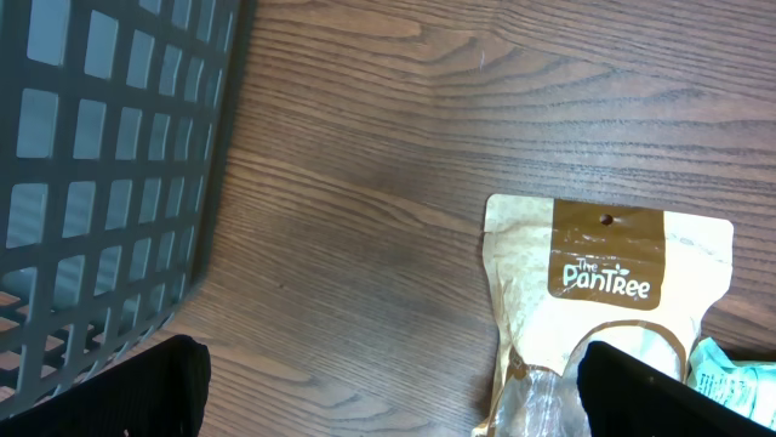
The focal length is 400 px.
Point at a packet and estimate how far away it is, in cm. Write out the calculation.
Location: (610, 273)
Endpoints: (494, 315), (700, 327)
Size in pixels = √((700 - 494)² + (327 - 315)²) = 206 px
True size ≈ 13.2 cm
Depth = focal length · true size / size in pixels = 400 · 13.2 / 206 = 25.6 cm
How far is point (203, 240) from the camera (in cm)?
32.9
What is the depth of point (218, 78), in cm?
25.6
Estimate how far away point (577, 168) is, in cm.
26.7
